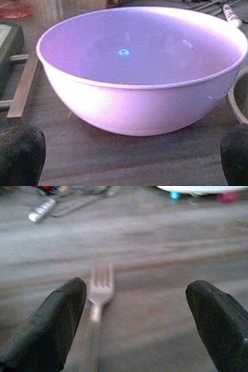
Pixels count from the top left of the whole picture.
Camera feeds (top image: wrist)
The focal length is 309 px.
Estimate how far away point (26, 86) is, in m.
0.255
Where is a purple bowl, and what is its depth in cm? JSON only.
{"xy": [138, 68], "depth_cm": 25.3}
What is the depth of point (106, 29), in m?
0.257
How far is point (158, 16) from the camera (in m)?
0.258
